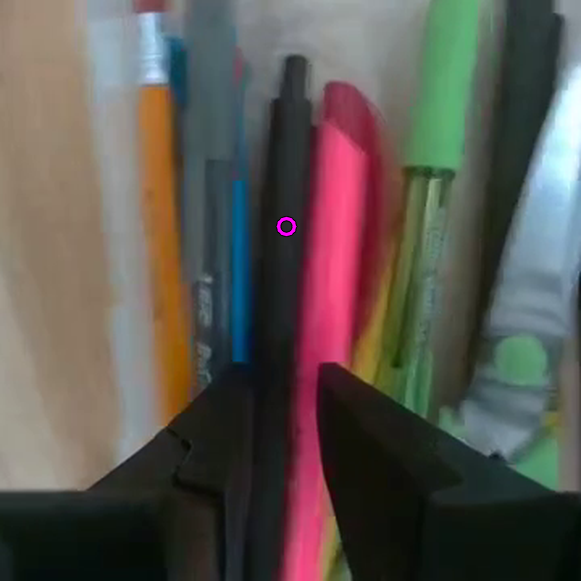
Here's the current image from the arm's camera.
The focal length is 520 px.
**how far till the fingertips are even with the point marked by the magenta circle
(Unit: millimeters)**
11 millimeters

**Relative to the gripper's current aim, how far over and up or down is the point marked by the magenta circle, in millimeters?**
right 1 millimeter and up 30 millimeters

